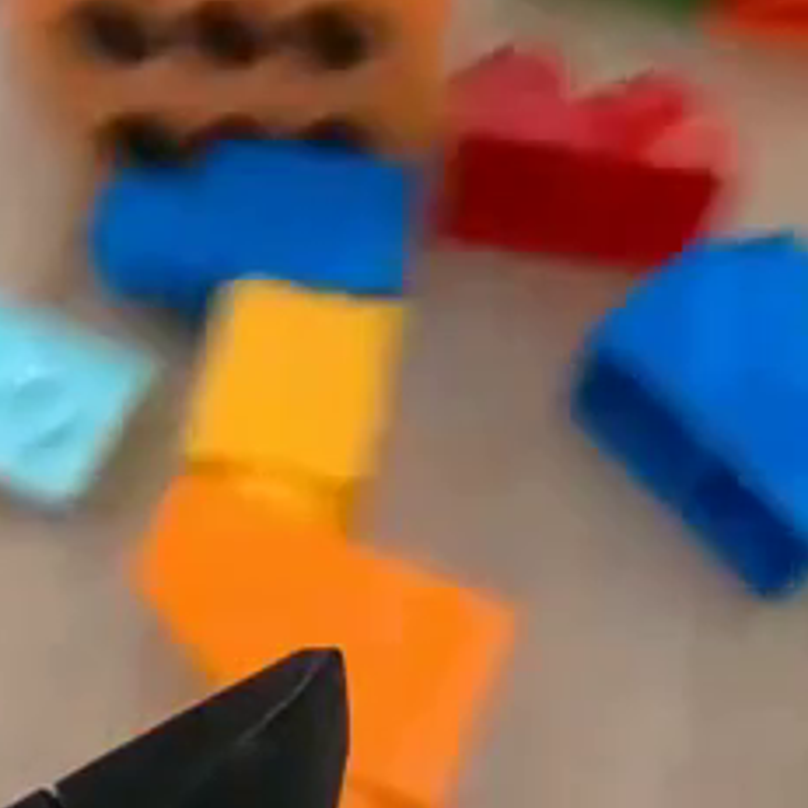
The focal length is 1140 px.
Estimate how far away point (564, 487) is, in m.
0.243
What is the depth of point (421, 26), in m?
0.210
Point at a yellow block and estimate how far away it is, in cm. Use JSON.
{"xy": [302, 348], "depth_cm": 20.9}
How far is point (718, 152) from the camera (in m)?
0.247
